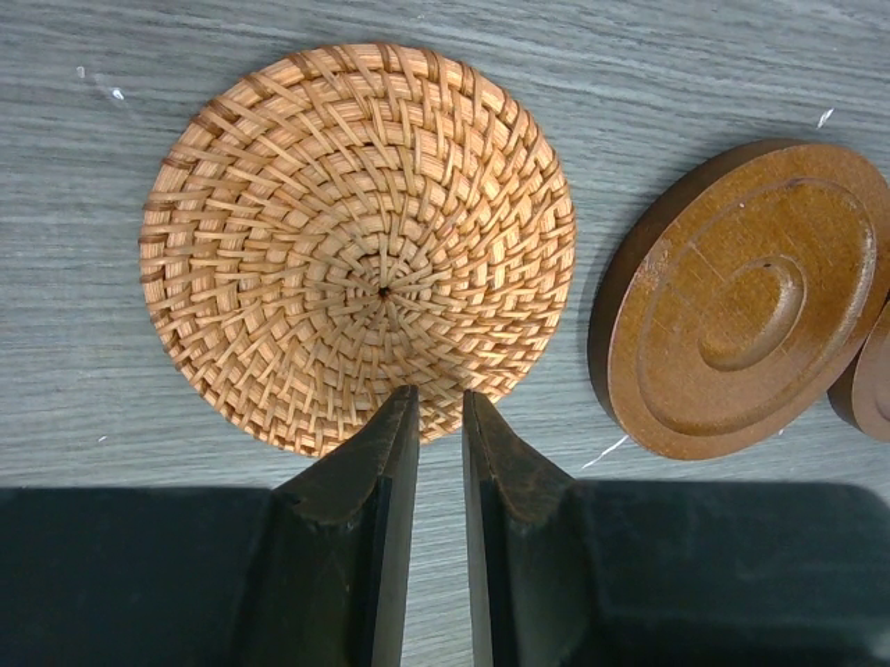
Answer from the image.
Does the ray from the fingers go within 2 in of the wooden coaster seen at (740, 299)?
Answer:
no
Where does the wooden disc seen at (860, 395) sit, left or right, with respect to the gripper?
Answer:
right
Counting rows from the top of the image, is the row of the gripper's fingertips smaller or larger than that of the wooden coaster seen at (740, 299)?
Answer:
larger
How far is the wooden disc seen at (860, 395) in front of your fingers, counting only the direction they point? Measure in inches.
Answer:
1.3 in
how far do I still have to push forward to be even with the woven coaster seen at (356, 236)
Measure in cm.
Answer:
1.6 cm
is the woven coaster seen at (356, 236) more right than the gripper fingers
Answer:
no
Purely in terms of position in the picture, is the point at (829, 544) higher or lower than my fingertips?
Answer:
lower
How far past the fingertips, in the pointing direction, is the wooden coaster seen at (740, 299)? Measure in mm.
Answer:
35 mm
